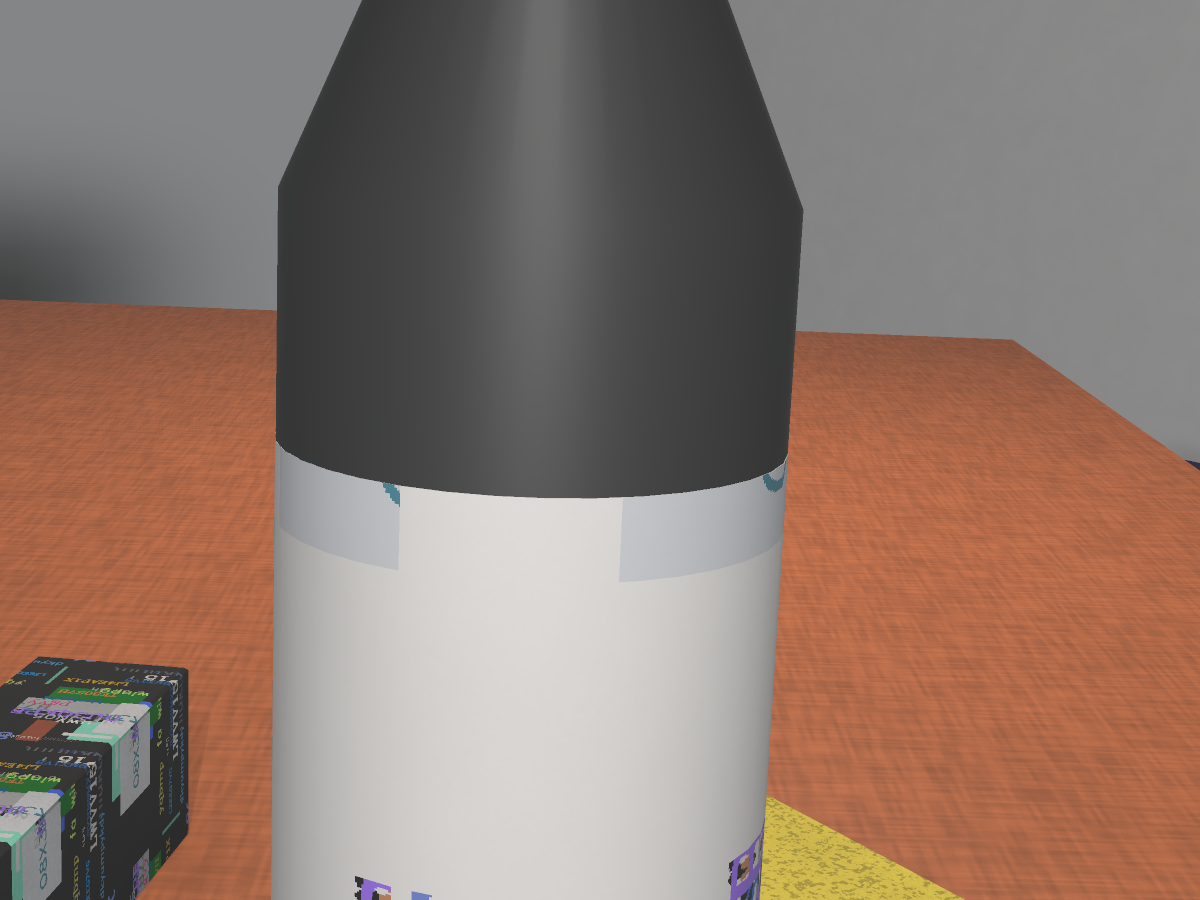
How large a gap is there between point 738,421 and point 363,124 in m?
0.06

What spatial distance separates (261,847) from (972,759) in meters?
0.22

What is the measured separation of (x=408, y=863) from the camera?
0.900 ft

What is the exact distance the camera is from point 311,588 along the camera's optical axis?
0.28 meters

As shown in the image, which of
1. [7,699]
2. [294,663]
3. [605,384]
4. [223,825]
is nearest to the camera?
[605,384]

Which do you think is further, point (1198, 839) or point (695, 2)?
point (1198, 839)

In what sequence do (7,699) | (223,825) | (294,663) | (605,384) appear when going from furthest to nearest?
(223,825), (7,699), (294,663), (605,384)

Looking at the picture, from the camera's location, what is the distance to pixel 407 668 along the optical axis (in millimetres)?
269

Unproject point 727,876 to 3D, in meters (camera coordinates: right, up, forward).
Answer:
(0.018, -0.062, 0.289)

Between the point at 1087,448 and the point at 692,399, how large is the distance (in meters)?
0.84

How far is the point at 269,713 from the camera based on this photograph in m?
0.61

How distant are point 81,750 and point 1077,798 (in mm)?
283

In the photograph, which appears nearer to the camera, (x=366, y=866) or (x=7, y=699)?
(x=366, y=866)

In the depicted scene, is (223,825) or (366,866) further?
(223,825)

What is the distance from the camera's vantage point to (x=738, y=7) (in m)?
4.79

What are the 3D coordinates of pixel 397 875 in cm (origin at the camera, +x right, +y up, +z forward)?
(-2.8, -5.9, 27.5)

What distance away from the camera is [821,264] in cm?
469.4

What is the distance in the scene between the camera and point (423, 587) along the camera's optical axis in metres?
0.27

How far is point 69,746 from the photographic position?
17.75 inches

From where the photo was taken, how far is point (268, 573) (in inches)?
30.01

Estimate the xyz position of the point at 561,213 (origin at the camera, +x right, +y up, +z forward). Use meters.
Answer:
(-0.005, 0.030, 0.254)

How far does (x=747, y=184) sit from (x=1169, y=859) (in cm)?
32.8

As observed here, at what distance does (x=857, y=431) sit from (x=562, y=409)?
838 millimetres
